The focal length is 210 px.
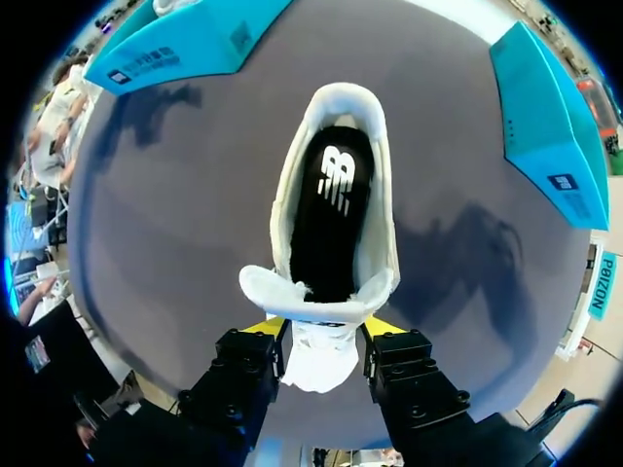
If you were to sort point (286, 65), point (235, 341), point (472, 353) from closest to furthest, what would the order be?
point (235, 341)
point (286, 65)
point (472, 353)

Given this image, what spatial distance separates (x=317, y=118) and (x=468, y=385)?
488 mm

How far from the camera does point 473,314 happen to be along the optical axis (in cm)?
23.1

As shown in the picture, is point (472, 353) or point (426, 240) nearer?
point (426, 240)

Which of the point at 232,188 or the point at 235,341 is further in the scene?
the point at 232,188

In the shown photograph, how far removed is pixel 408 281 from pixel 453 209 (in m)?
0.105

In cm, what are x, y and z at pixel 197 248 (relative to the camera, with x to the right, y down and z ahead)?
(-16.1, 1.2, 22.1)

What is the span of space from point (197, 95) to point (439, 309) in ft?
1.474

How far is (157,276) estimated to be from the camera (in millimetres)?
226

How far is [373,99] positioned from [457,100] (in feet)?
0.742

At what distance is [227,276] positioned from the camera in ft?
0.736

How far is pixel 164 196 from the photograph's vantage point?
213mm

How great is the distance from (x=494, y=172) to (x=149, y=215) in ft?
1.642

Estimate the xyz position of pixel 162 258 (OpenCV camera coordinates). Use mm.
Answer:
(-232, 27, 223)

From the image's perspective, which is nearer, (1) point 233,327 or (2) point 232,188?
(2) point 232,188

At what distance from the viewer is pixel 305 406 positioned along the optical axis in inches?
9.82

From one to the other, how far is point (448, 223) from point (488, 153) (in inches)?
5.24

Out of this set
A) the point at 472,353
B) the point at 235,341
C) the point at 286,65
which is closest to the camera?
the point at 235,341

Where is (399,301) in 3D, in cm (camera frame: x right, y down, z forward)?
(8.9, 7.4, 22.7)

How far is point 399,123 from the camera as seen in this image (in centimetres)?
20.3

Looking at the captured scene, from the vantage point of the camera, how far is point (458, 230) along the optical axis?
21.7cm

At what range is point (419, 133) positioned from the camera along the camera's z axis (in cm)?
20.4

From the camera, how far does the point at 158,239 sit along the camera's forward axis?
0.720ft
